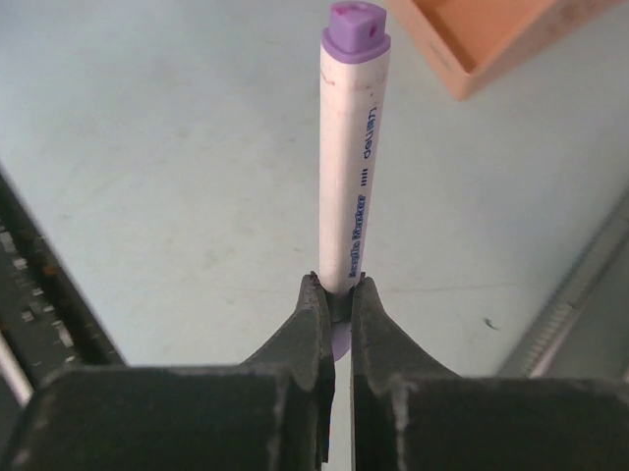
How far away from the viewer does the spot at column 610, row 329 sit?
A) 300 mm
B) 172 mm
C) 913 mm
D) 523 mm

A

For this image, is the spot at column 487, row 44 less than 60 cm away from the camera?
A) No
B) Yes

B

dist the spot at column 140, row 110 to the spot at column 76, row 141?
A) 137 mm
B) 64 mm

B

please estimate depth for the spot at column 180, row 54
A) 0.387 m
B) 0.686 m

A

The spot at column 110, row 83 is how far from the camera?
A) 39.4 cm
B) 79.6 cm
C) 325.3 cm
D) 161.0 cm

A

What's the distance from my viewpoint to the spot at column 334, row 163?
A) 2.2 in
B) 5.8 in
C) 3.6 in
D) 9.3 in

C

